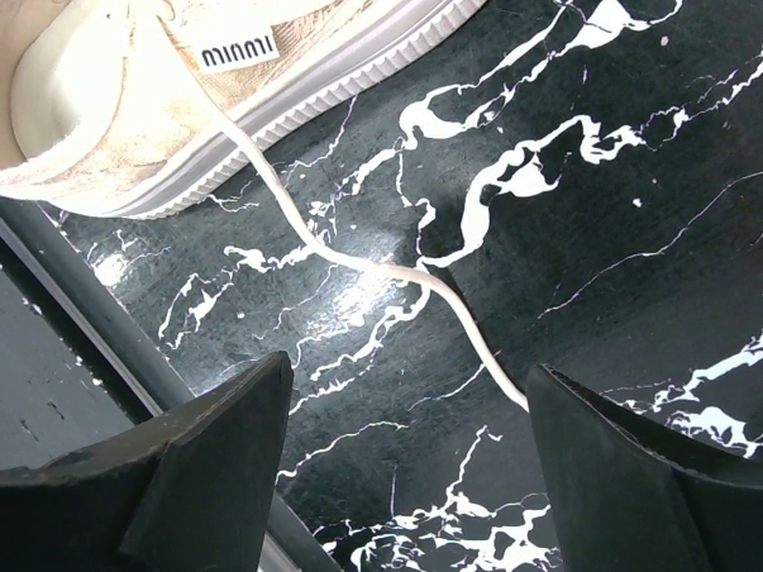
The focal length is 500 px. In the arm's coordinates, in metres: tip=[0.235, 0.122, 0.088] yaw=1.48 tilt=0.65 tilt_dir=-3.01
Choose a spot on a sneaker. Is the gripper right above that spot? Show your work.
Sneaker: at (108, 138)
Going straight down, the gripper lands at: (435, 310)
Offset right in the picture ≈ -0.098 m
Offset up in the picture ≈ 0.071 m
Picture right, in the arm's axes = (cos(yaw), sin(yaw)) = (cos(1.48), sin(1.48)) = (0.091, 0.996)
Picture up, in the arm's axes = (-sin(yaw), cos(yaw)) = (-0.996, 0.091)
Move = offset right × picture right + offset up × picture up = -0.098 × (0.091, 0.996) + 0.071 × (-0.996, 0.091) = (-0.080, -0.091) m
New position = tip + move = (0.235, 0.122) + (-0.080, -0.091) = (0.155, 0.031) m
Distance to move = √((-0.080)² + (-0.091)²) = 0.121 m
Lined up (within 0.02 m)? 0.121 ≥ 0.02, so no
